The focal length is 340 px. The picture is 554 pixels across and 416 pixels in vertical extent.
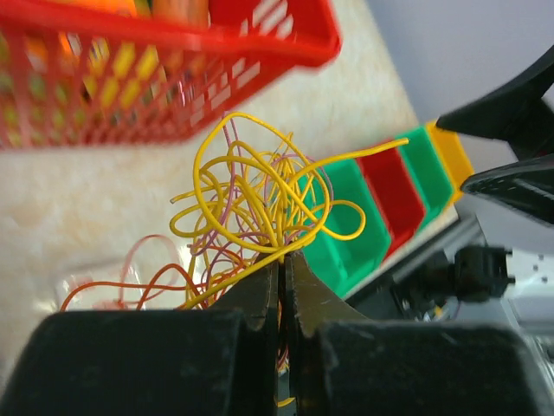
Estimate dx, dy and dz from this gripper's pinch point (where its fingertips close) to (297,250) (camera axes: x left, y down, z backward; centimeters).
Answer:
(-0.5, -0.3, 1.5)

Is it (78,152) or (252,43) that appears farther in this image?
(78,152)

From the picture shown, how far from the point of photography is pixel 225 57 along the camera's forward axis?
0.206 meters

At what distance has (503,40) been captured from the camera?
27.74 inches

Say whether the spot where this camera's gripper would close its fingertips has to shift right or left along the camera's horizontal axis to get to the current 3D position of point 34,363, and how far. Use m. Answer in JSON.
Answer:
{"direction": "left", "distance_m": 0.024}

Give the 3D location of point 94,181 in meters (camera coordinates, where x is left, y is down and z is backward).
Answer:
(0.198, -0.029, -0.355)

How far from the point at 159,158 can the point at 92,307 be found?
18.1 cm

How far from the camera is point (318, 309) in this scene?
79 mm

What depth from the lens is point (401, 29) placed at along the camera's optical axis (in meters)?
0.848

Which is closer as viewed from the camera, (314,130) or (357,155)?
(357,155)

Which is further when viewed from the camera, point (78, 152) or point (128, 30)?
point (78, 152)

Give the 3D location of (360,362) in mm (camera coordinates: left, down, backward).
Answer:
(-7, 14, -31)

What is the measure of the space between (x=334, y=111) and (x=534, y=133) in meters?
0.360

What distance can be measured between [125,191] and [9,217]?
0.346 feet

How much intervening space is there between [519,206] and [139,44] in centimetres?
29.5

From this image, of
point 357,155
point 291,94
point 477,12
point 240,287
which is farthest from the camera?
point 477,12

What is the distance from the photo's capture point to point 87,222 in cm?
34.2

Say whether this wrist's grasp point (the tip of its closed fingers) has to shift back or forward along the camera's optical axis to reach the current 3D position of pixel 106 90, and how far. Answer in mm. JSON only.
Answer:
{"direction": "forward", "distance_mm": 93}

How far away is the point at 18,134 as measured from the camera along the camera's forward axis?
0.287 metres

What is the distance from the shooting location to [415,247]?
666mm

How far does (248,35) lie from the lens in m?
0.207

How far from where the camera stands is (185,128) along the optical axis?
36.4cm

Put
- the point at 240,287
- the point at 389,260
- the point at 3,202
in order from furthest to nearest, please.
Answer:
the point at 389,260 > the point at 3,202 > the point at 240,287

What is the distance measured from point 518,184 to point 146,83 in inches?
11.45

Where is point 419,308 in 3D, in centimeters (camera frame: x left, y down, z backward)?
(-24.3, 17.7, -59.3)

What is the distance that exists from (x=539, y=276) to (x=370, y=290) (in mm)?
244

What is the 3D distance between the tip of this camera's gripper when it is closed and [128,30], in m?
0.132
